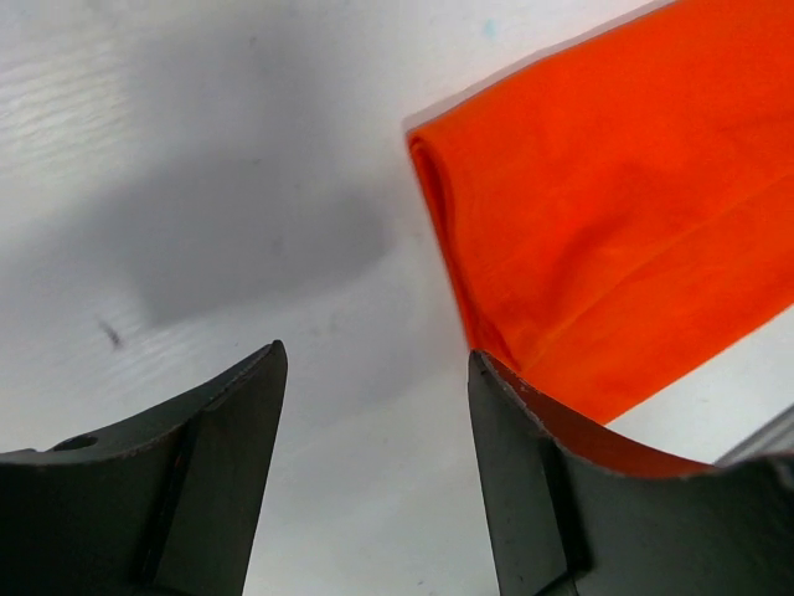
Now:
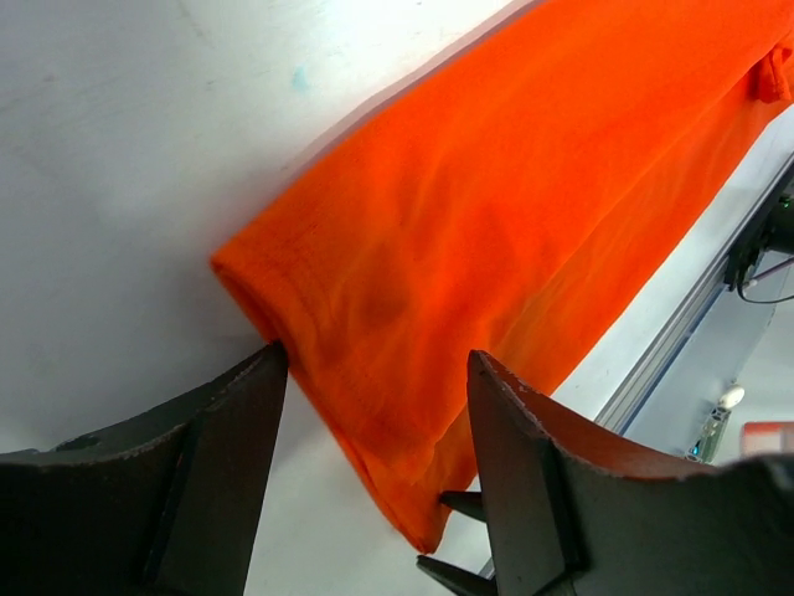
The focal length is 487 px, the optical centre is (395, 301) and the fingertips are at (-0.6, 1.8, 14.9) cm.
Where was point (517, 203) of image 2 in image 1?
[652, 165]
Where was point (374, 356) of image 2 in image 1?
[507, 256]
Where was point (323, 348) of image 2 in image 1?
[470, 233]
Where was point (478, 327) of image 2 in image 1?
[599, 258]
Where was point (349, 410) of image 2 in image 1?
[480, 291]
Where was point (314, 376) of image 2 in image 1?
[460, 247]
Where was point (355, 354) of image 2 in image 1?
[493, 248]
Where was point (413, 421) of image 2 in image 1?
[532, 317]
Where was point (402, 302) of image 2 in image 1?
[537, 218]
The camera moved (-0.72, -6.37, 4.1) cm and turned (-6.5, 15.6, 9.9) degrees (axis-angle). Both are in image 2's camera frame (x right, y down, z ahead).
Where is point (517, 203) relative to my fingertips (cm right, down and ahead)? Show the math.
In image 1: (652, 165)
Lens distortion: small
Without the rotation = (652, 165) rotated by (6.5, -15.6, -9.9) degrees = (478, 89)
Disparity in y = 89 - 203 = -114 px
Pixels from centre = 89 - 301 = -212 px
Depth = (focal length * move down - pixels from centre * move ahead) / disparity = (487 * (-6.37) - (-212) * 4.1) / (-114) = (-3102.19 - (-869.2)) / (-114) = -2232.99 / (-114) = 19.6 cm
Right of the camera = (x - centre x) * depth / focal length = (517 - 395) * 19.6 / 487 = 4.9 cm
Down from the camera = (y - centre y) * depth / focal length = (203 - 301) * 19.6 / 487 = -3.9 cm
Offset = (right, down, depth) - fingertips = (4.9, -3.9, 19.6) - (-0.6, 1.8, 14.9) = (5.5, -5.7, 4.7) cm
Between the fingers? no
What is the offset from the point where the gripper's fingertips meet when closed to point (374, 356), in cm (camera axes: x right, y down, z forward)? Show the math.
In image 1: (507, 256)
Lens distortion: small
Without the rotation = (507, 256) rotated by (6.5, -15.6, -9.9) degrees = (360, 194)
Disparity in y = 194 - 356 = -162 px
Pixels from centre = 194 - 301 = -107 px
Depth = (focal length * move down - pixels from centre * move ahead) / disparity = (487 * (-6.37) - (-107) * 4.1) / (-162) = (-3102.19 - (-438.7)) / (-162) = -2663.49 / (-162) = 16.4 cm
Right of the camera = (x - centre x) * depth / focal length = (374 - 395) * 16.4 / 487 = -0.7 cm
Down from the camera = (y - centre y) * depth / focal length = (356 - 301) * 16.4 / 487 = 1.9 cm
Offset = (right, down, depth) - fingertips = (-0.7, 1.9, 16.4) - (-0.6, 1.8, 14.9) = (-0.1, 0.1, 1.5) cm
Between the fingers? maybe
